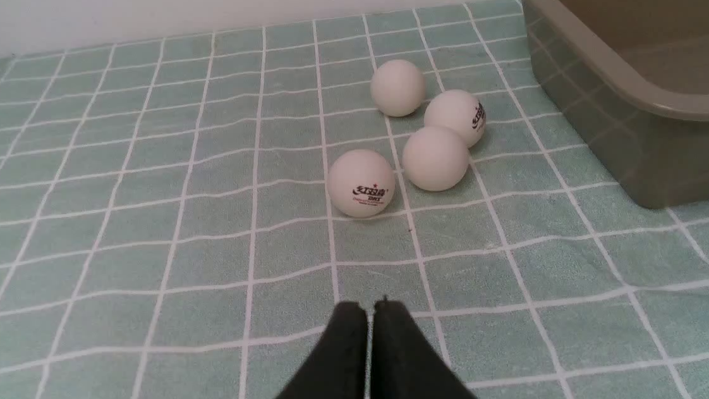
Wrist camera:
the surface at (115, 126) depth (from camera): 43 centimetres
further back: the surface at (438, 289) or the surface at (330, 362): the surface at (438, 289)
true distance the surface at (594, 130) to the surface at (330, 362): 31 centimetres
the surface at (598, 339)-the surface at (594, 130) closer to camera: the surface at (598, 339)
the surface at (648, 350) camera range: 26 centimetres
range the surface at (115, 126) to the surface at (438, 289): 28 centimetres
